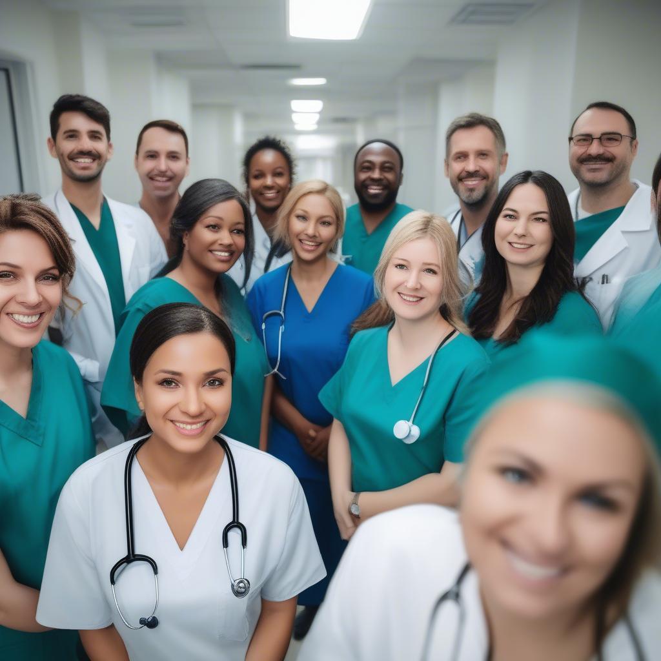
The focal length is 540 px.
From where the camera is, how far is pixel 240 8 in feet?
11.7

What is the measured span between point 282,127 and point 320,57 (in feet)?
20.3

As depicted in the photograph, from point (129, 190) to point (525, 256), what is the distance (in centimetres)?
416

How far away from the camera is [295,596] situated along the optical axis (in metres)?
1.07

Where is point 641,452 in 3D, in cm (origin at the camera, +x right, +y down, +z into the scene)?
(25, 10, 43)

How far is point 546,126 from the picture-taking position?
11.7ft

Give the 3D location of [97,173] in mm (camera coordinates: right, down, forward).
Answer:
(-896, -605, 2084)

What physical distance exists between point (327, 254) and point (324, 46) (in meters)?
3.36

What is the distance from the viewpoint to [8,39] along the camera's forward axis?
3199 millimetres

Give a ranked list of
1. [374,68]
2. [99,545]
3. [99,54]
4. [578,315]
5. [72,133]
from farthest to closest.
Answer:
[374,68] > [99,54] > [72,133] > [578,315] > [99,545]

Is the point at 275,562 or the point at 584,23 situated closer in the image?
the point at 275,562

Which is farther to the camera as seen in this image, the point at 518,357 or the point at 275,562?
the point at 275,562

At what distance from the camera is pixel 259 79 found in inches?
238

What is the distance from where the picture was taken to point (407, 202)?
7.10m

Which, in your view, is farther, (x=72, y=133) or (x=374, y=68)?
(x=374, y=68)

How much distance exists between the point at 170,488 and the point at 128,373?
46 cm

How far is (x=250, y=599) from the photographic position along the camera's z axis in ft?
3.32

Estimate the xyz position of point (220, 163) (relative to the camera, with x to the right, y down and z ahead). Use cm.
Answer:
(-170, -257, 834)

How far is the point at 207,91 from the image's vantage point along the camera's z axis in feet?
22.8

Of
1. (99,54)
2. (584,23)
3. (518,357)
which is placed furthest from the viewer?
(99,54)

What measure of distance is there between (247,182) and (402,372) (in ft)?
5.35

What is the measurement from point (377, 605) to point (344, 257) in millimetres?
1931

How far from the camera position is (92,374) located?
169cm
